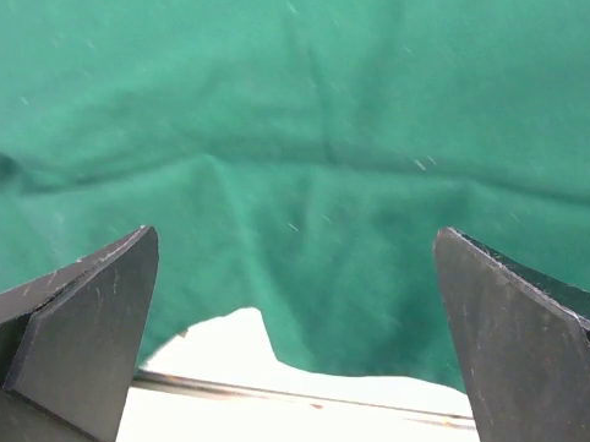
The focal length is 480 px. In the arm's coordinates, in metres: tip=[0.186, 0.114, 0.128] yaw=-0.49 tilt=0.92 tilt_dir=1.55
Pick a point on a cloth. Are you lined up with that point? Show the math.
Cloth: at (327, 65)
Where the gripper would land, going straight down: (411, 201)
Error right in the image ~ -0.048 m
Error up in the image ~ 0.072 m
Image right, in the arm's axes = (cos(yaw), sin(yaw)) = (cos(-0.49), sin(-0.49)) = (0.882, -0.471)
Image up, in the arm's axes = (-sin(yaw), cos(yaw)) = (0.471, 0.882)
Move = error right * image right + error up * image up = -0.048 * (0.882, -0.471) + 0.072 * (0.471, 0.882) = (-0.008, 0.086) m
Goal = tip + move = (0.186, 0.114) + (-0.008, 0.086) = (0.178, 0.200) m
Distance to move = sqrt((-0.008)**2 + 0.086**2) = 0.086 m
Lined up (within 0.02 m)? 0.086 >= 0.02, so no
